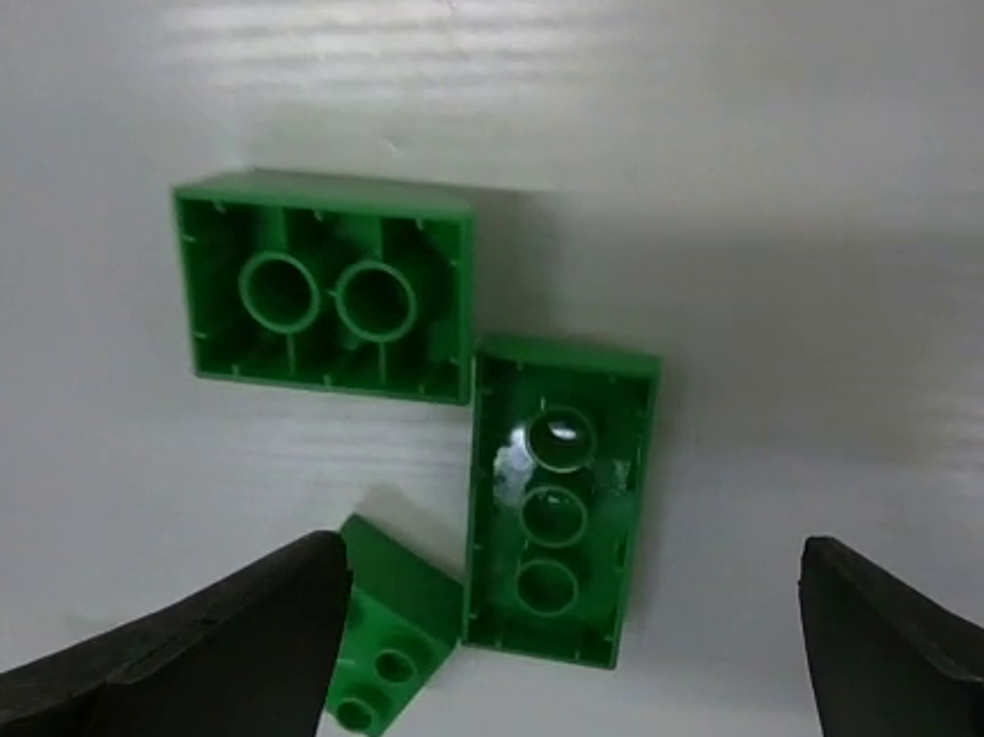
in the picture, is the green brick at column 404, row 621 down or up relative to the green lego at column 563, row 419?
Down.
Looking at the picture, is the green brick at column 404, row 621 to the right or to the left of the fingertips?
Left.
I need the green brick at column 404, row 621 at the green lego at column 563, row 419. Do I move it left or right in the picture?
Right.
